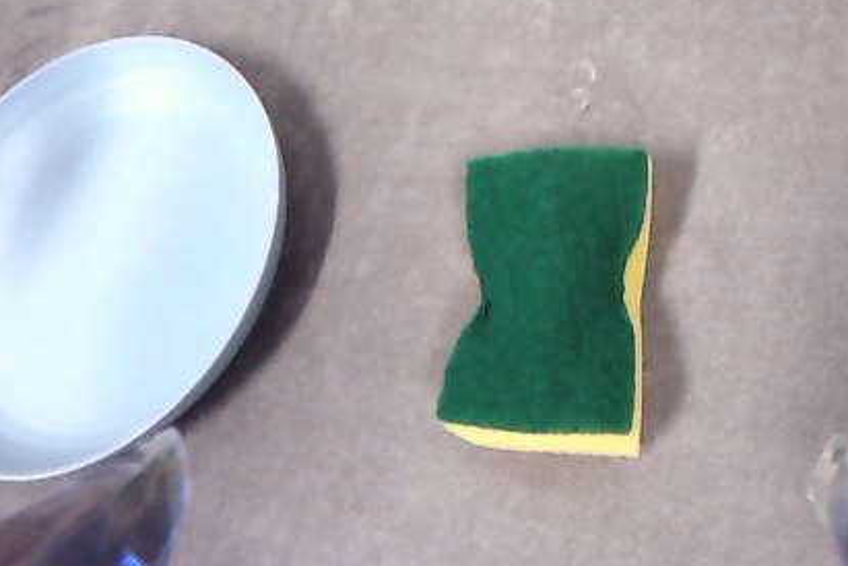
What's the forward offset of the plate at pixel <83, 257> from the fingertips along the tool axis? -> about 275 millimeters
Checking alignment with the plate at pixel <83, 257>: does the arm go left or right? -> left
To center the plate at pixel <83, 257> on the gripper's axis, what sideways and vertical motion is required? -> 188 millimeters to the left, 66 millimeters down
